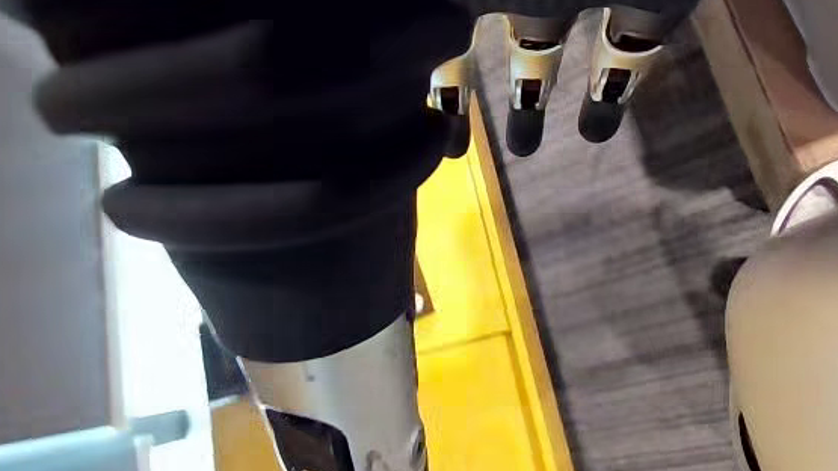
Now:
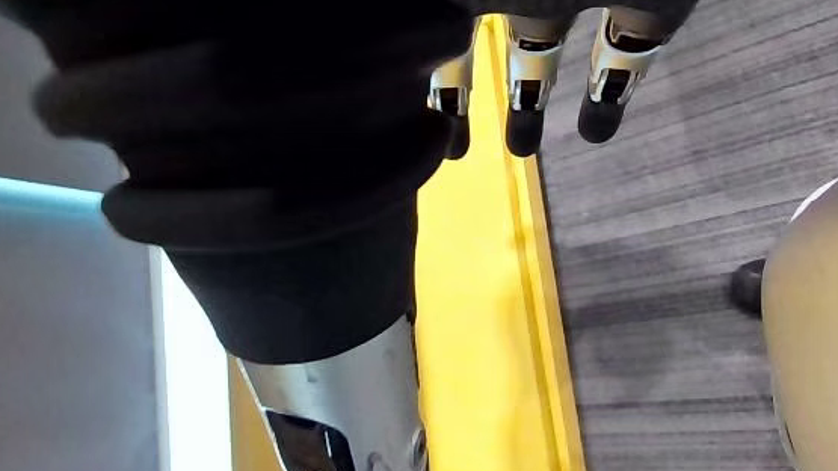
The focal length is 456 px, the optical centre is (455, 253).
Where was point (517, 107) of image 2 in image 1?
on the gripper
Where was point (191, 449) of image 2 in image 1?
out of view
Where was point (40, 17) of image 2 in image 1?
on the gripper
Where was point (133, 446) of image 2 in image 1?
out of view
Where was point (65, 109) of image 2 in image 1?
on the gripper
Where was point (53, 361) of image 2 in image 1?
out of view
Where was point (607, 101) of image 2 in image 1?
on the gripper
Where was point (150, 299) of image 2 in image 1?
out of view
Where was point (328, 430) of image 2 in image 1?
on the gripper
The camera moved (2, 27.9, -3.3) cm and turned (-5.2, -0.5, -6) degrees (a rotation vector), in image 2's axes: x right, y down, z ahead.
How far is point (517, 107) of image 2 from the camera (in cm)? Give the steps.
Same point in image 1: it moves with the camera, so can't triangulate
Depth by eye ≈ 17.3 cm
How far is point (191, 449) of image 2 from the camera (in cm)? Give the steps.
Same point in image 1: out of view, so can't triangulate
Depth by eye ≈ 77.8 cm
